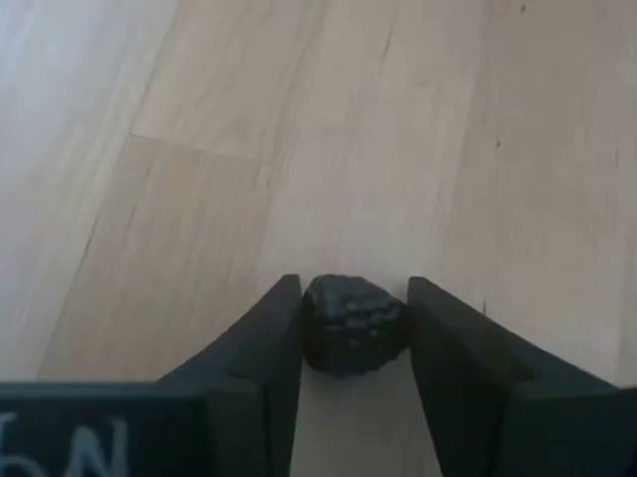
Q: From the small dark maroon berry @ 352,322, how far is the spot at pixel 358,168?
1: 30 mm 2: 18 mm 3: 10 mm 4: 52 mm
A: 4: 52 mm
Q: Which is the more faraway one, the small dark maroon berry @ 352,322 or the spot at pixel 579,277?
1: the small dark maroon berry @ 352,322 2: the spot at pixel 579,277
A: 2: the spot at pixel 579,277
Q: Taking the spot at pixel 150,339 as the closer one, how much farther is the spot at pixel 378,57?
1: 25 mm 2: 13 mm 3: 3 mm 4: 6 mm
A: 1: 25 mm
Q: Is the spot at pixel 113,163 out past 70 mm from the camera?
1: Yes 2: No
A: 1: Yes
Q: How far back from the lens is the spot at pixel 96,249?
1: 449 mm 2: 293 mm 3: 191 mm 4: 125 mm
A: 4: 125 mm
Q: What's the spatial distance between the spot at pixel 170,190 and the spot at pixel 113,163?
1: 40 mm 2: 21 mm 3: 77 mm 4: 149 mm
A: 2: 21 mm
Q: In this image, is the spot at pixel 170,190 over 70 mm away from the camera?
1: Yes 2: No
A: 1: Yes
